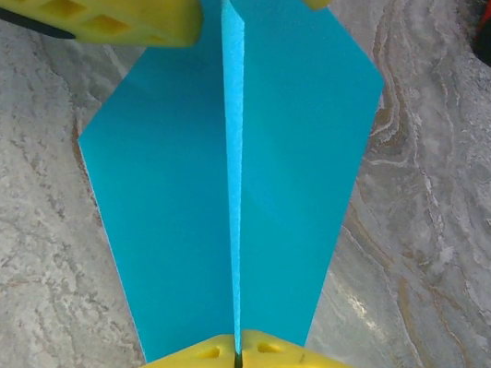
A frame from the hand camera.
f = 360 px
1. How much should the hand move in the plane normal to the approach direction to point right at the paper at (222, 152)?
Left by 1 centimetre, up by 4 centimetres.
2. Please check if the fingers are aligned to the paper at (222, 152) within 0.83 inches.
No.
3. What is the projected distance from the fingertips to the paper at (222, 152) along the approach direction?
6 centimetres.
